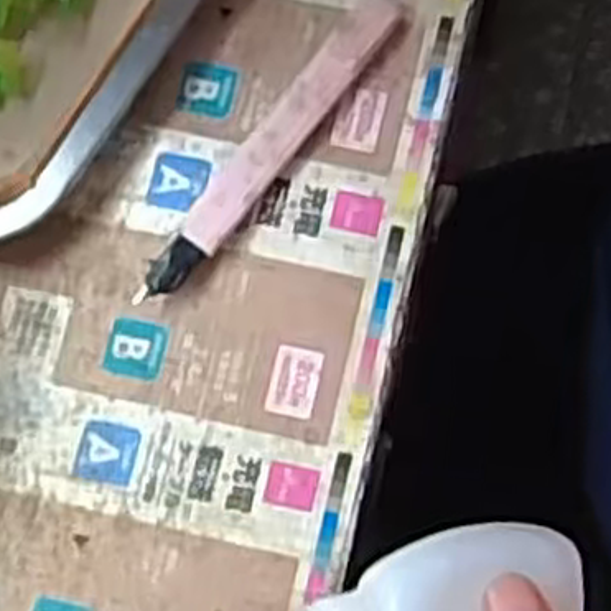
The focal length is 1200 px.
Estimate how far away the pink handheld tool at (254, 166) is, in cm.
41.3
